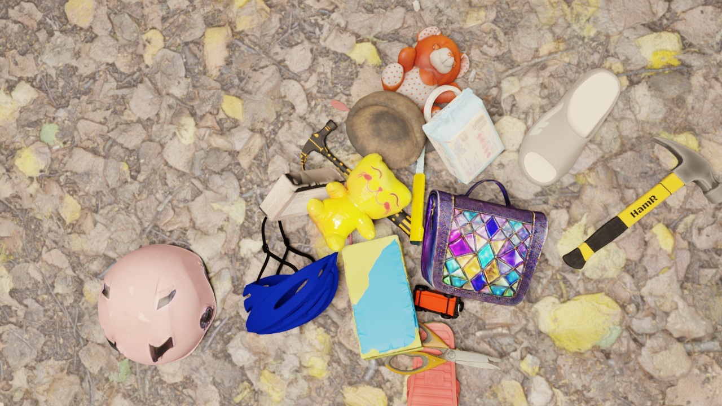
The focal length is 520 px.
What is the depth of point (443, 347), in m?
0.991
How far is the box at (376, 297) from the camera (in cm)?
100.2
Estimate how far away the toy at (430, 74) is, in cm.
103.5
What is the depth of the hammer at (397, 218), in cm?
106.8
